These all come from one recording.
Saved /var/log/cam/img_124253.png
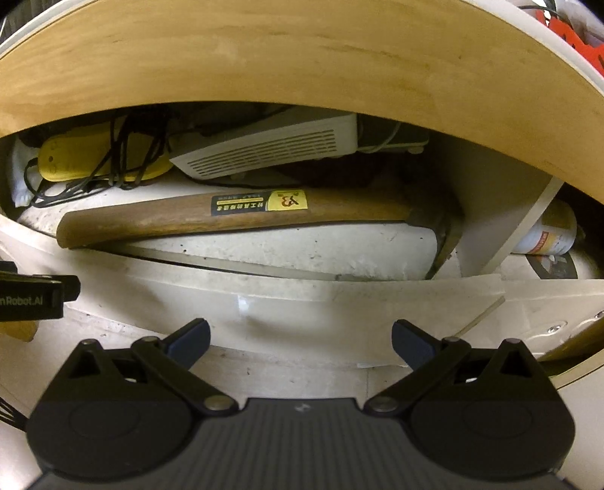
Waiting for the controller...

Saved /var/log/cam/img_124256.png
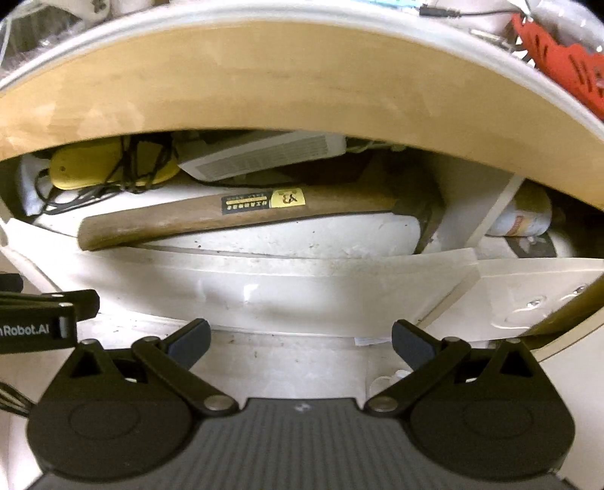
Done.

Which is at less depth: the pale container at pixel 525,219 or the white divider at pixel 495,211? white divider
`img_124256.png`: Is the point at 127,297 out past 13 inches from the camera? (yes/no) No
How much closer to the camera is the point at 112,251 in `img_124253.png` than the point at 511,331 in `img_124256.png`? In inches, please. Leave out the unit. 3.9
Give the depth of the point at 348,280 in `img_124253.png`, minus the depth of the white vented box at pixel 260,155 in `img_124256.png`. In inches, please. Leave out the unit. -1.3
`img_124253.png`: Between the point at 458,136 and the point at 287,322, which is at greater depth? point at 287,322
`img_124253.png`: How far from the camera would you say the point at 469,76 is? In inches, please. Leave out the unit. 2.5
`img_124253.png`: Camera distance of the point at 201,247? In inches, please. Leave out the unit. 7.3
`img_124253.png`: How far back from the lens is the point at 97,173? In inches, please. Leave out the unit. 7.6
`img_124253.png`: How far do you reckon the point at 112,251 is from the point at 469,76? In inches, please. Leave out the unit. 9.2
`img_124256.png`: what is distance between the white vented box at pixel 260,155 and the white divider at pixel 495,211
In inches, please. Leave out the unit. 7.2
